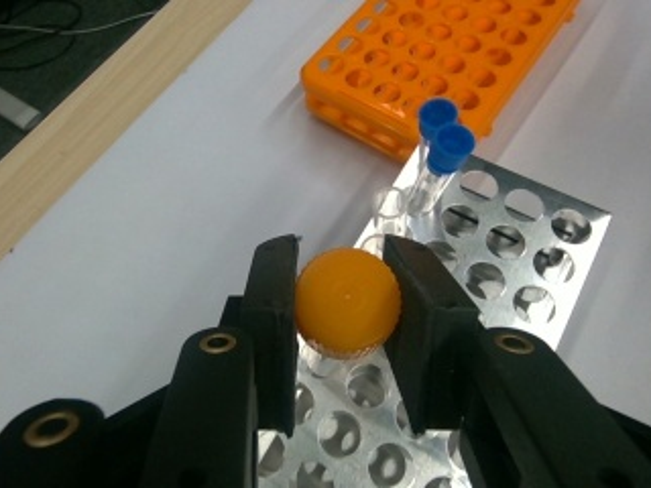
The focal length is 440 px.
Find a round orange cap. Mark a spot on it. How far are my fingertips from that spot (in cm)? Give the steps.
Where the fingertips would meet: at (336, 273), depth ≈ 11.4 cm
Round orange cap: at (346, 301), depth ≈ 8.9 cm
Forward = object depth - fingertip depth = 8.9 - 11.4 = -2.5 cm
Right of the fingertips ≈ 0.0 cm
Down from the fingertips ≈ 0.4 cm
Total distance = √(forward² + right² + down²) = √((-2.5)² + 0.0² + 0.4²) = 2.5 cm
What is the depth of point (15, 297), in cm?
30.4
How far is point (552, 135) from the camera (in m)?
0.321
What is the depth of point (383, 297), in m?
0.090
